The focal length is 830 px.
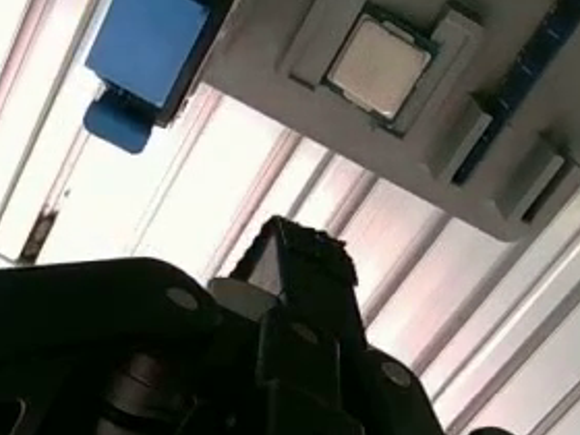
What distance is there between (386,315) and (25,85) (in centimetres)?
20.2

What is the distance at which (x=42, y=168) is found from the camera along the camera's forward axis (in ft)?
1.247

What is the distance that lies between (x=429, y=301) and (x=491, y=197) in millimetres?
64

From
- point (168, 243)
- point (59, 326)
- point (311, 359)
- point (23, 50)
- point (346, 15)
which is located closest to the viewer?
point (59, 326)

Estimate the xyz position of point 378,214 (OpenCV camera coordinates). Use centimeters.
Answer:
(4.1, -0.1, 39.0)

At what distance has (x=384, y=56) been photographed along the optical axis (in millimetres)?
343

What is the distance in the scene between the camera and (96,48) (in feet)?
0.648

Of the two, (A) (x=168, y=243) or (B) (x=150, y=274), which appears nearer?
(B) (x=150, y=274)

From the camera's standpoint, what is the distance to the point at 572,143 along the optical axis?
36.7 cm

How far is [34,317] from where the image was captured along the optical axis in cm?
9.4

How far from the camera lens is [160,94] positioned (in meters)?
0.200

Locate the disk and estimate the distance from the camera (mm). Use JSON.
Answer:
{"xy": [148, 38], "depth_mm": 196}

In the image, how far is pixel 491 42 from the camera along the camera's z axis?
1.145 ft

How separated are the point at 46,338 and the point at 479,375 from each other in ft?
1.197

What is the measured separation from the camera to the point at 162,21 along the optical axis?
0.637ft

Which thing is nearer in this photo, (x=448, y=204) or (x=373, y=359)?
(x=373, y=359)

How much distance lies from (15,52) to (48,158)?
0.158 feet

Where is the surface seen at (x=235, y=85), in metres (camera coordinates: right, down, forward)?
(-0.024, -0.055, 0.356)
